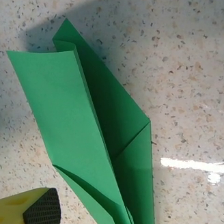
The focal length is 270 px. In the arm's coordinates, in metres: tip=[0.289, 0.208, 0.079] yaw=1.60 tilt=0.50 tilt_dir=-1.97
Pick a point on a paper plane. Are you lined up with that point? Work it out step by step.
Paper plane: pixel (95, 140)
Spot straight below the gripper: (206, 132)
Gap right in the image: about -0.056 m
Gap up in the image: about -0.003 m
Image right, in the arm's axes = (cos(yaw), sin(yaw)) = (cos(1.60), sin(1.60)) = (-0.029, 1.000)
Image up, in the arm's axes = (-sin(yaw), cos(yaw)) = (-1.000, -0.029)
Move = gap right * image right + gap up * image up = -0.056 * (-0.029, 1.000) + (-0.003) * (-1.000, -0.029) = (0.005, -0.056) m
Target = tip + move = (0.289, 0.208) + (0.005, -0.056) = (0.294, 0.152) m
Length of the move = sqrt(0.005^2 + (-0.056)^2) = 0.056 m
Lined up (within 0.02 m)? 0.056 >= 0.02, so no
